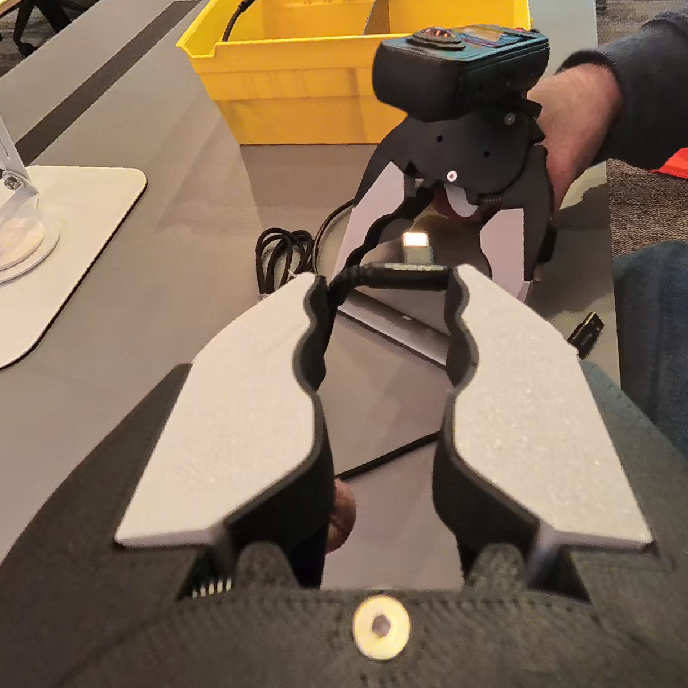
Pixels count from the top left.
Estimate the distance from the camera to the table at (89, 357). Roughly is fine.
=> about 346 mm
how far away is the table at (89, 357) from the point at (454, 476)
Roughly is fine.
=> about 339 mm
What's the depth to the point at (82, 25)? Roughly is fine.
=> about 695 mm
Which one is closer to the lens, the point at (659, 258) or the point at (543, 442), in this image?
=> the point at (543, 442)
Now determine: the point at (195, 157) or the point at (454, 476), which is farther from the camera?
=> the point at (195, 157)
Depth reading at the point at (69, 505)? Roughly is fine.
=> about 71 mm
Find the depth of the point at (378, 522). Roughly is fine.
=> about 250 mm
